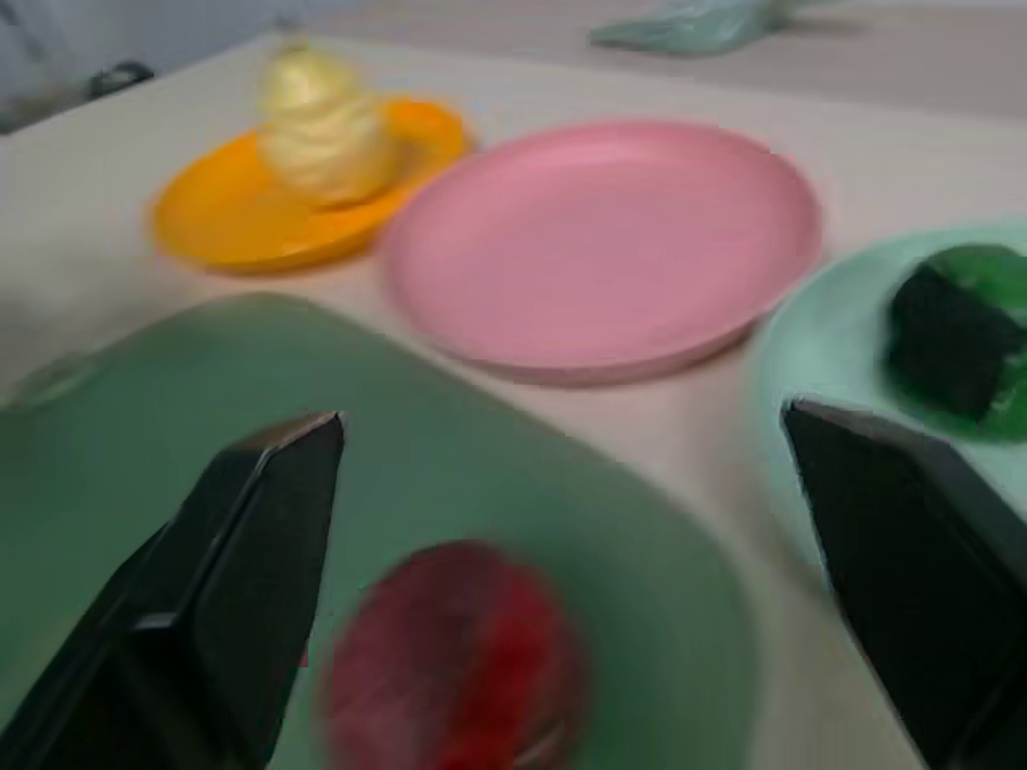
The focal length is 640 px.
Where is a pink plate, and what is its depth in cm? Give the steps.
Pixel: (604, 249)
Edges: (390, 285), (819, 217)
Apparent span = sqrt((819 - 390)^2 + (285 - 217)^2) = 434 px
Physical span ≈ 18.3 cm
Depth = focal length * physical span / apparent span = 640 * 18.3 / 434 = 27.0 cm
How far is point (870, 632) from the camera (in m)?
0.078
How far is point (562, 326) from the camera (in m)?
0.265
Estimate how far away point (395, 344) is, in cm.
27.6
